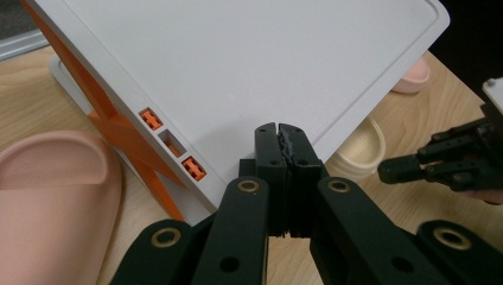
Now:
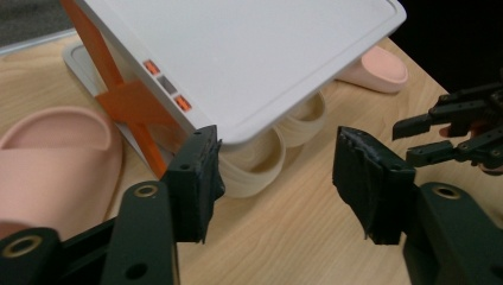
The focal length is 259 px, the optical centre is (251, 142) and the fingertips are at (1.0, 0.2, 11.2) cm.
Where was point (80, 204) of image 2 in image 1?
[75, 255]
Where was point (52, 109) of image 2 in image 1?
[39, 137]
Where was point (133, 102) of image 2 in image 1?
[130, 141]
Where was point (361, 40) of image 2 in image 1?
[402, 57]
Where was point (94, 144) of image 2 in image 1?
[88, 176]
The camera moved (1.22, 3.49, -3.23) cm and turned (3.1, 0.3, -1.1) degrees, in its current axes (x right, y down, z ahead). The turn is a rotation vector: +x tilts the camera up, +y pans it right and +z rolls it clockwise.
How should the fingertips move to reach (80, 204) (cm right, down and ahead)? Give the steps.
Match in image 1: (75, 255)
Lens distortion: small
Without the rotation = (75, 255) rotated by (-3.1, -0.3, 1.1) degrees = (66, 269)
Parallax in y = 269 − 204 = 65 px
Pixels from centre = 269 − 142 = 127 px
Depth = (focal length × move down − pixels from centre × move ahead) / parallax = (259 × 3.49 − 127 × (-3.23)) / 65 = (903.91 − (-410.21)) / 65 = 1314.12 / 65 = 20.2 cm
Right of the camera ≈ -13.5 cm
Down from the camera ≈ 4.9 cm
From the fingertips = (right, down, depth) − fingertips = (-13.5, 4.9, 20.2) − (1.0, 0.2, 11.2) = (-14.5, 4.7, 9.0) cm
Would the fingertips close on that exact spot? no
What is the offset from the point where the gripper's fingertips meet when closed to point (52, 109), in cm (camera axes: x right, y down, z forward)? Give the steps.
Match in image 1: (39, 137)
Lens distortion: small
Without the rotation = (39, 137) rotated by (-3.1, -0.3, 1.1) degrees = (37, 147)
Parallax in y = 147 − 109 = 38 px
Pixels from centre = 147 − 142 = 5 px
Depth = (focal length × move down − pixels from centre × move ahead) / parallax = (259 × 3.49 − 5 × (-3.23)) / 38 = (903.91 − (-16.15)) / 38 = 920.06 / 38 = 24.2 cm
Right of the camera ≈ -18.8 cm
Down from the camera ≈ -3.1 cm
From the fingertips = (right, down, depth) − fingertips = (-18.8, -3.1, 24.2) − (1.0, 0.2, 11.2) = (-19.8, -3.3, 13.0) cm
Would the fingertips close on that exact spot? no
